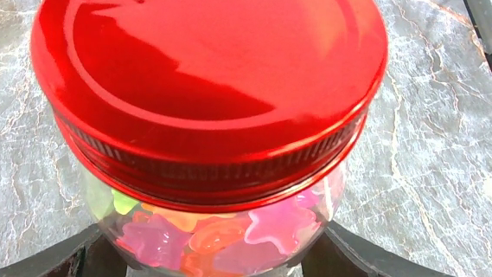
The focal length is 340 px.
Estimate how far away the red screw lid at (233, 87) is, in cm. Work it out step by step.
Physical size ≈ 5.2 cm
Edge pixels: (41, 87), (378, 87)
Apparent size = 378 - 41 = 337 px
Distance from the camera = focal length × physical size / apparent size = 340 × 5.2 / 337 = 5.2 cm
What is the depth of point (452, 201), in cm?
18.0
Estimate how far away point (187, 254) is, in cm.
7.3
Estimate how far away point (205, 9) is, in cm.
5.9
